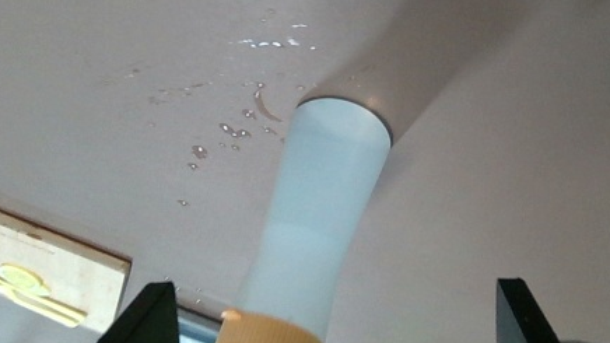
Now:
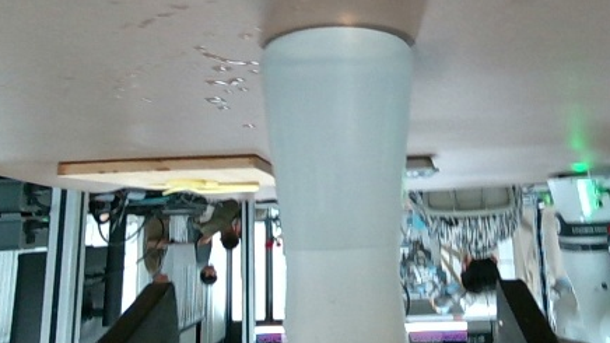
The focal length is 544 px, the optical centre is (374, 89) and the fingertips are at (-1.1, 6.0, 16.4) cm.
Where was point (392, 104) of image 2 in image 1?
[371, 174]
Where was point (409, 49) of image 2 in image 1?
[387, 149]
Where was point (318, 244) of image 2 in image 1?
[300, 222]
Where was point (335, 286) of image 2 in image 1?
[304, 254]
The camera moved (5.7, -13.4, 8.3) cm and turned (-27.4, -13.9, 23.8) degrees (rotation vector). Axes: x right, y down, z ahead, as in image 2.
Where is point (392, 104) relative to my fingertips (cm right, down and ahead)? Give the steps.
Same point in image 1: (371, 174)
Lens distortion: small
Corrected for the turn = (371, 174) rotated by (27.4, 13.9, -23.8) degrees = (487, -124)
Disparity in y = -124 − 104 = -228 px
Pixels from centre = -124 − 89 = -213 px
Depth = (focal length × move down − pixels from centre × move ahead) ÷ disparity = (544 × (-13.4) − (-213) × 8.3) ÷ (-228) = (-7289.6 − (-1767.9)) ÷ (-228) = -5521.7 ÷ (-228) = 24.2 cm
Right of the camera = (x − centre x) × depth ÷ focal length = (392 − 374) × 24.2 ÷ 544 = 0.8 cm
Down from the camera = (y − centre y) × depth ÷ focal length = (104 − 89) × 24.2 ÷ 544 = 0.7 cm
From the fingertips = (right, down, depth) − fingertips = (0.8, 0.7, 24.2) − (-1.1, 6.0, 16.4) = (1.9, -5.3, 7.8) cm
Would closing now pinch that exact spot? no
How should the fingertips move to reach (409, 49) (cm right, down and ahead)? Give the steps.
Same point in image 1: (387, 149)
Lens distortion: small
Corrected for the turn = (387, 149) rotated by (27.4, 13.9, -23.8) degrees = (494, -159)
Disparity in y = -159 − 49 = -208 px
Pixels from centre = -159 − 89 = -248 px
Depth = (focal length × move down − pixels from centre × move ahead) ÷ disparity = (544 × (-13.4) − (-248) × 8.3) ÷ (-208) = (-7289.6 − (-2058.4)) ÷ (-208) = -5231.2 ÷ (-208) = 25.1 cm
Right of the camera = (x − centre x) × depth ÷ focal length = (409 − 374) × 25.1 ÷ 544 = 1.6 cm
Down from the camera = (y − centre y) × depth ÷ focal length = (49 − 89) × 25.1 ÷ 544 = -1.8 cm
From the fingertips = (right, down, depth) − fingertips = (1.6, -1.8, 25.1) − (-1.1, 6.0, 16.4) = (2.7, -7.8, 8.7) cm
Would closing now pinch that exact spot? no
